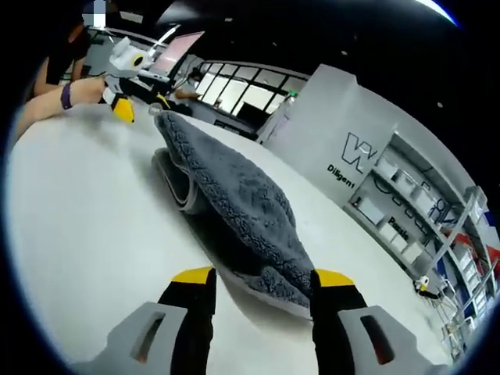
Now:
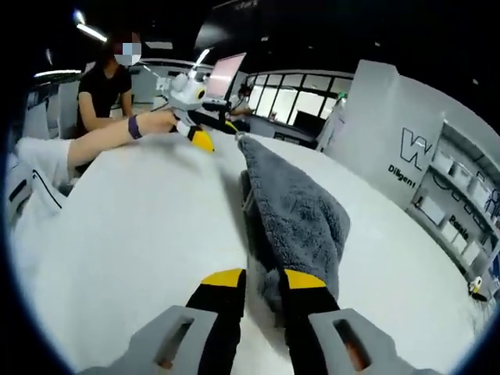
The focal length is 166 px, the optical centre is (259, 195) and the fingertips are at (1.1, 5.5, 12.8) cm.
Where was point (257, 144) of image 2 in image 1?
[185, 124]
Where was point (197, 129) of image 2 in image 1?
[121, 97]
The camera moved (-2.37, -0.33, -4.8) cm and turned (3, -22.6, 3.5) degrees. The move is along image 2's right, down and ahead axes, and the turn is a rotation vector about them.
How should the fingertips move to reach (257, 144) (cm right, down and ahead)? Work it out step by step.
Match in image 1: (185, 124)
Lens distortion: too large to triangulate
Depth: about 25.7 cm
Right of the camera: about -0.3 cm
Down from the camera: about -8.1 cm
Offset = (right, down, depth) - fingertips = (-0.3, -8.1, 25.7) - (1.1, 5.5, 12.8) = (-1.4, -13.6, 12.9) cm
Between the fingers? no
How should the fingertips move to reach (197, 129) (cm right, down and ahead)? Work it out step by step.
Match in image 1: (121, 97)
Lens distortion: too large to triangulate
Depth: about 27.2 cm
Right of the camera: about -11.4 cm
Down from the camera: about -12.1 cm
Offset = (right, down, depth) - fingertips = (-11.4, -12.1, 27.2) - (1.1, 5.5, 12.8) = (-12.5, -17.6, 14.4) cm
Between the fingers? no
